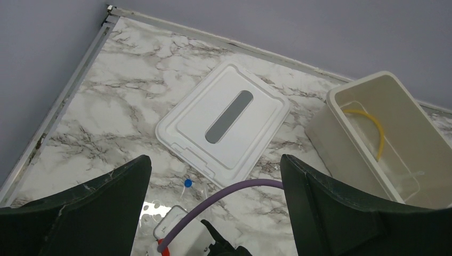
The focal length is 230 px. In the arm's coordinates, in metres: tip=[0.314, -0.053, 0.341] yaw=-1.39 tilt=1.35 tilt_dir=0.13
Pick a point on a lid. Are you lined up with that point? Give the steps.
Lid: pixel (218, 128)
Spot straight below the gripper: (183, 217)
Gap right in the picture ≈ 0.060 m
Gap up in the picture ≈ 0.184 m
Picture right, in the arm's axes = (cos(yaw), sin(yaw)) = (cos(-1.39), sin(-1.39)) = (0.180, -0.984)
Picture up, in the arm's axes = (-sin(yaw), cos(yaw)) = (0.984, 0.180)
Move = gap right × picture right + gap up × picture up = 0.060 × (0.180, -0.984) + 0.184 × (0.984, 0.180) = (0.192, -0.026) m
Goal = tip + move = (0.314, -0.053) + (0.192, -0.026) = (0.506, -0.079) m
Distance to move = √(0.192² + (-0.026)²) = 0.194 m
Lined up (within 0.02 m)? 0.194 ≥ 0.02, so no
